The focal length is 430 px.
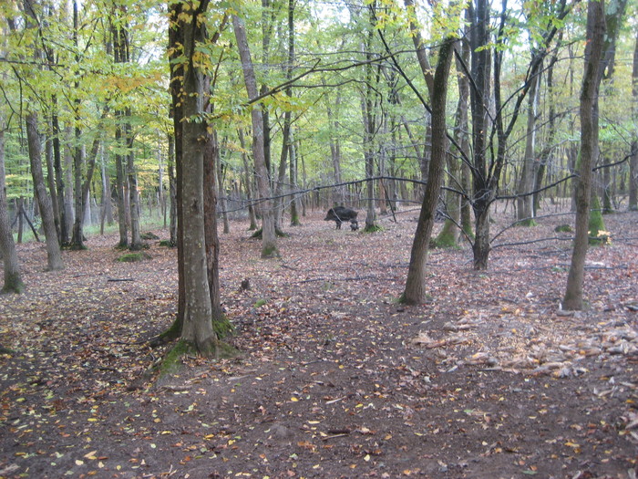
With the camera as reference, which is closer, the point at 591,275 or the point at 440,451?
the point at 440,451

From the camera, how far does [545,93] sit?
20.3 metres

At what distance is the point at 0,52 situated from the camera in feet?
26.1

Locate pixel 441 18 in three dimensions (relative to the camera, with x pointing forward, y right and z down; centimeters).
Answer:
(572, 164, -295)

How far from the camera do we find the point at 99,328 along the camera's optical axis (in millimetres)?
6984

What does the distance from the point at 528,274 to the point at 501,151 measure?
2611 millimetres

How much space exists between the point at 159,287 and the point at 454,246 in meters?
8.12

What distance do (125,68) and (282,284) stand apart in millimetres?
5119

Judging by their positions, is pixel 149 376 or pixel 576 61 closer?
pixel 149 376

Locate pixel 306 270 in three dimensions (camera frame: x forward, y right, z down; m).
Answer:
(10.86, -0.31, 0.79)

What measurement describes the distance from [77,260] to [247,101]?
37.8 ft

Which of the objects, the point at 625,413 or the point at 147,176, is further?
the point at 147,176

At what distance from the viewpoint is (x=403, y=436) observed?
3.79 meters

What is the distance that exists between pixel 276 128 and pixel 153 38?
19445 mm

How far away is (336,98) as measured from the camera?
1992 cm

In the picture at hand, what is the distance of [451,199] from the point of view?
12.1 meters

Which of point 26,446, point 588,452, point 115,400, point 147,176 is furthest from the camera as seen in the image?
point 147,176

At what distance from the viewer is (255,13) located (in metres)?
10.8

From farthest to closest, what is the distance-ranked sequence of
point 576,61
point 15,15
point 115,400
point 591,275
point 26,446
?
point 576,61 > point 591,275 > point 15,15 > point 115,400 > point 26,446

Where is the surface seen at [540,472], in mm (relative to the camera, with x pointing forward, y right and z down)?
(3004, 1562, 1635)

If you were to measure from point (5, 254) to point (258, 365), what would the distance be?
6743 mm

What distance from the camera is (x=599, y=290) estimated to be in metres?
7.23

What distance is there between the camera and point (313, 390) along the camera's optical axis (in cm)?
479
